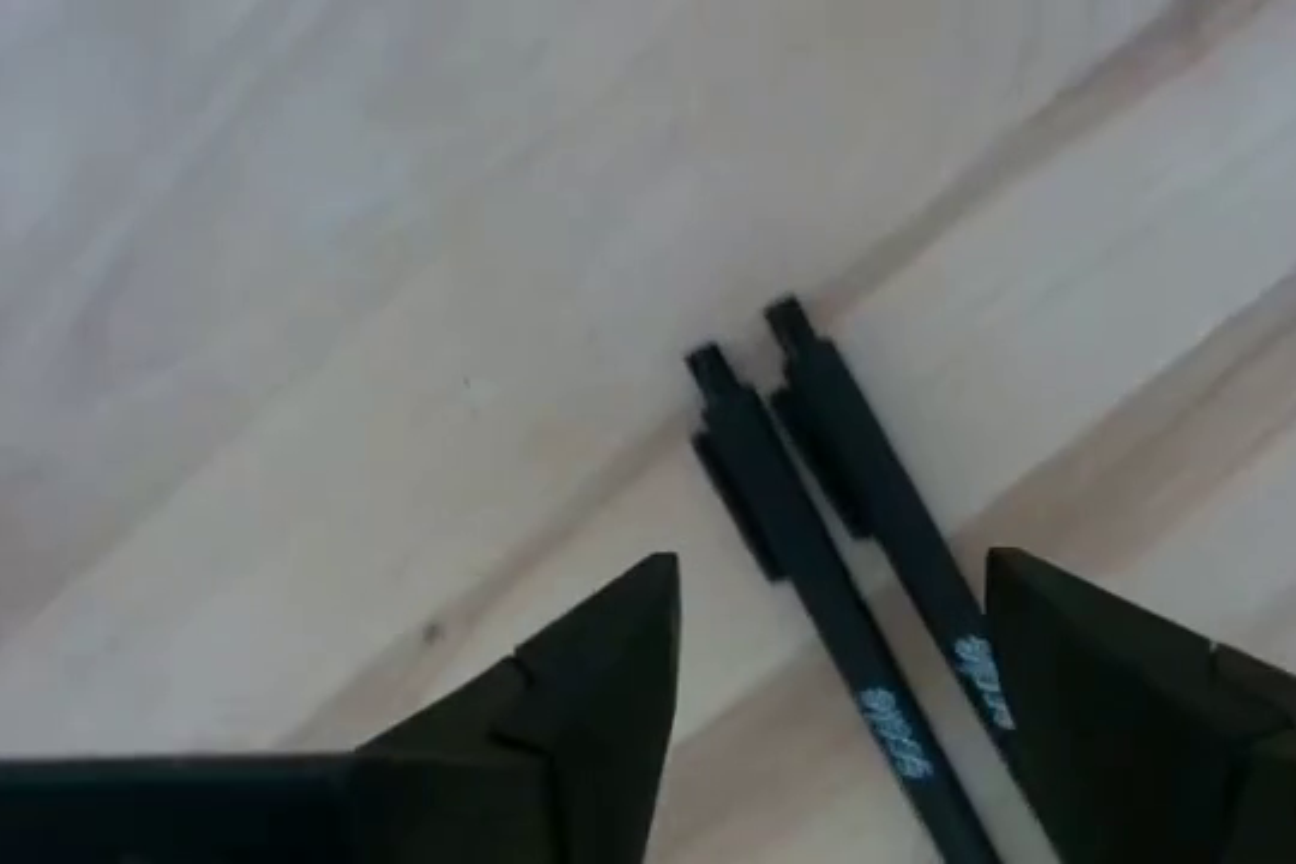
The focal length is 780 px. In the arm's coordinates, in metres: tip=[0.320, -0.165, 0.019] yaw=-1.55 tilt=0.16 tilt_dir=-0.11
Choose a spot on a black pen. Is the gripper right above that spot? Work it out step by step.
Black pen: pixel (822, 406)
Spot straight below the gripper: (811, 525)
Gap right in the image: about 0.001 m
Gap up in the image: about 0.020 m
Image right, in the arm's axes = (cos(yaw), sin(yaw)) = (cos(-1.55), sin(-1.55)) = (0.021, -1.000)
Image up, in the arm's axes = (-sin(yaw), cos(yaw)) = (1.000, 0.021)
Move = gap right * image right + gap up * image up = 0.001 * (0.021, -1.000) + 0.020 * (1.000, 0.021) = (0.020, -0.001) m
Target = tip + move = (0.320, -0.165) + (0.020, -0.001) = (0.340, -0.166) m
Distance to move = sqrt(0.020^2 + (-0.001)^2) = 0.02002 m
Lined up (within 0.02 m)? 0.02002 >= 0.02, so no
